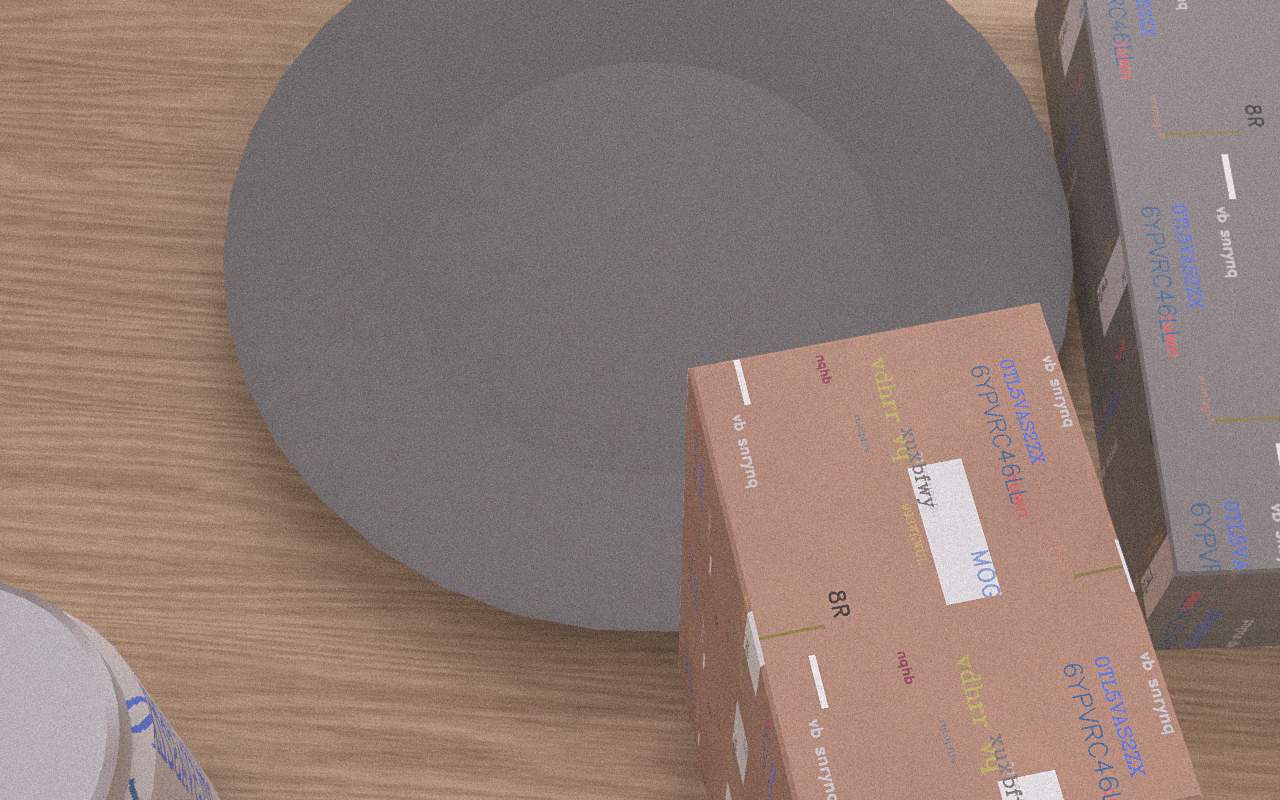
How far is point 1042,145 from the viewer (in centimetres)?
56.5

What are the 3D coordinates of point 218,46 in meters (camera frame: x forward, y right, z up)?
(0.604, -0.123, 0.103)

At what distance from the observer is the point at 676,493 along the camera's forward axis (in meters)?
0.53

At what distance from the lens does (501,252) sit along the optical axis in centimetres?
56.8

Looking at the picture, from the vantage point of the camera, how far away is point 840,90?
1.923ft

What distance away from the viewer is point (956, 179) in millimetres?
569

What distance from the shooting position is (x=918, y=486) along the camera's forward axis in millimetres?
359

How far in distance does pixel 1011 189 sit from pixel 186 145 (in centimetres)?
23.1

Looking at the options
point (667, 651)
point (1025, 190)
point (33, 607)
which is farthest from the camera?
point (1025, 190)

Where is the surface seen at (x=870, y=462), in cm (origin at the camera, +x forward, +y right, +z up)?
(36.1, 4.0, -1.1)

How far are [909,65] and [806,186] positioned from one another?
0.05m

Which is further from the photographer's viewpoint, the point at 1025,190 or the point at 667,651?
the point at 1025,190

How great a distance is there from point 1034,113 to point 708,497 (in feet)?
0.78

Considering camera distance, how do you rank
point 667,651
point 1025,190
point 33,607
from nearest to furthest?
1. point 33,607
2. point 667,651
3. point 1025,190

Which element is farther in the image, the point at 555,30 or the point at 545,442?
the point at 555,30

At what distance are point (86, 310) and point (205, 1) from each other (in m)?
0.11

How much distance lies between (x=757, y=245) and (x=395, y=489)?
0.12 metres

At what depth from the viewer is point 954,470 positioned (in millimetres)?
360

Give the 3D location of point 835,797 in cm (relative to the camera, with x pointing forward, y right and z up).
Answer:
(33.5, 3.2, -6.4)

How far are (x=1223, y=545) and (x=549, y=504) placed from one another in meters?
0.17

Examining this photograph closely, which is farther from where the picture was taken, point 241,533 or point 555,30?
point 555,30

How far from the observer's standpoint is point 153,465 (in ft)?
1.79

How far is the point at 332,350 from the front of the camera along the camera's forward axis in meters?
0.55
